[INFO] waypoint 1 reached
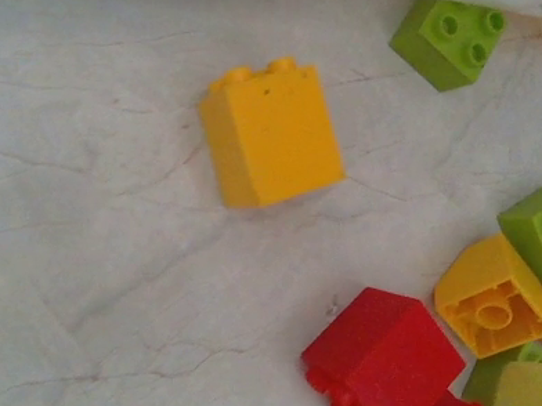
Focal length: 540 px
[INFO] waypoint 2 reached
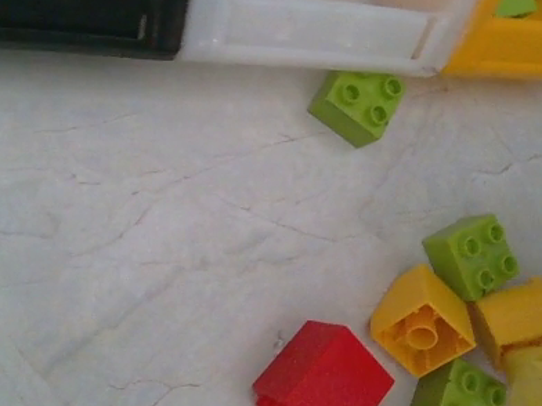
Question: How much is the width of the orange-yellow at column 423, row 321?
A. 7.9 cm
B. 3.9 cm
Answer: B.

